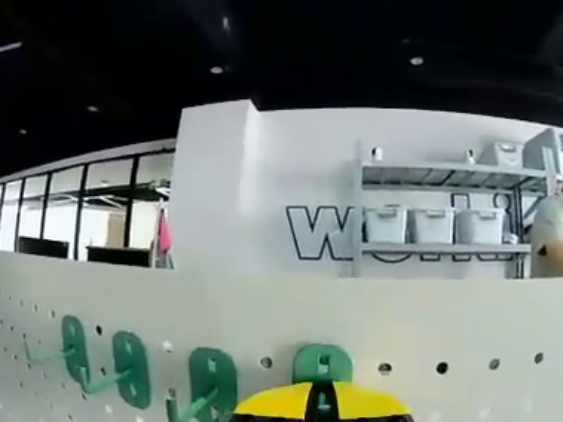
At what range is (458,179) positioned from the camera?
219.8cm

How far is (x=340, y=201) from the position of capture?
260.2cm

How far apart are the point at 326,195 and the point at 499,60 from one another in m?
1.916

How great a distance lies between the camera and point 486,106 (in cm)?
240.9

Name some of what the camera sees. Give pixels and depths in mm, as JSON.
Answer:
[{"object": "pegboard", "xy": [492, 361], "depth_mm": 104}]

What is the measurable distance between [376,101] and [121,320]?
293.8cm

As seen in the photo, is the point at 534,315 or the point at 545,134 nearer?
the point at 534,315

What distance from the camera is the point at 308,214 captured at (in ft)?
8.710

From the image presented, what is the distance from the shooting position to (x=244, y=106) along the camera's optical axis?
9.084 feet

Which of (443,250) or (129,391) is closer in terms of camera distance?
(129,391)

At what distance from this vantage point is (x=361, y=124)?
8.802 ft

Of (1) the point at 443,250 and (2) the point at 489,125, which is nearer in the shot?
(1) the point at 443,250

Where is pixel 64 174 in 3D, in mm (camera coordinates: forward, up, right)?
(4178, 650, -3507)

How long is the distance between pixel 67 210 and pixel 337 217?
4.077 metres

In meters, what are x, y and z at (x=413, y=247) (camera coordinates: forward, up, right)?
(1.906, -0.230, 0.854)

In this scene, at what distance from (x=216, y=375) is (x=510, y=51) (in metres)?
2.777

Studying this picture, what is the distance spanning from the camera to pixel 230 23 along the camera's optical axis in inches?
80.75

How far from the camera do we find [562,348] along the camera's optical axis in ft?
0.312
